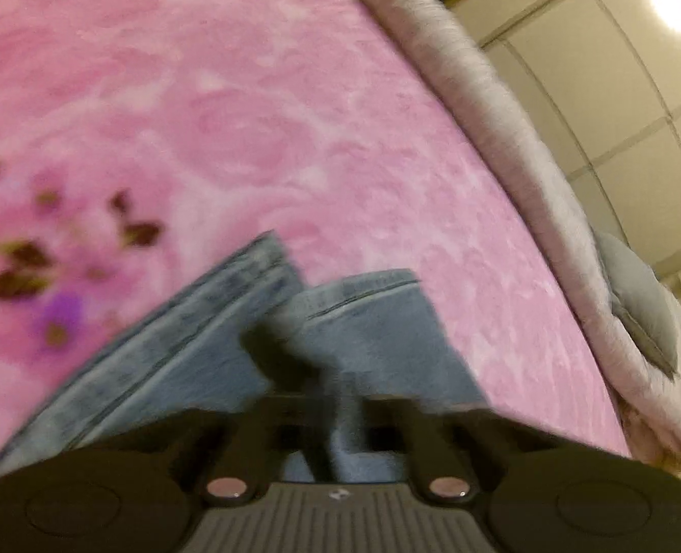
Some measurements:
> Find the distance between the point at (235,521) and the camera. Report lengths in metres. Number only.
0.052
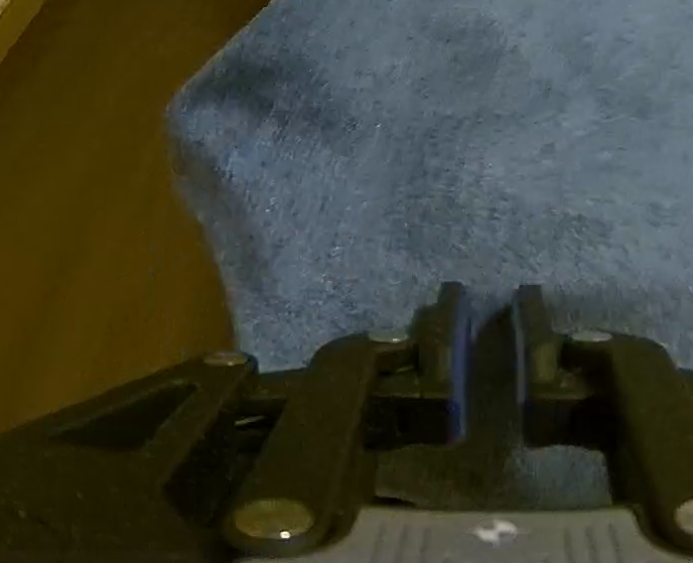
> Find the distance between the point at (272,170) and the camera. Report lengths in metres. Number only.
0.195
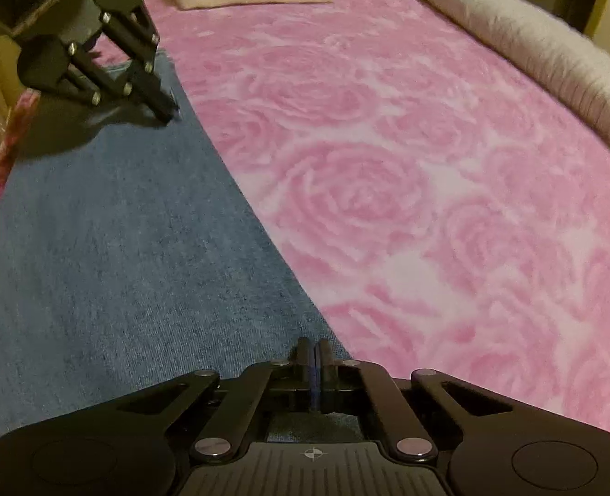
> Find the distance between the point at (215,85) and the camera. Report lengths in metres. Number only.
0.302
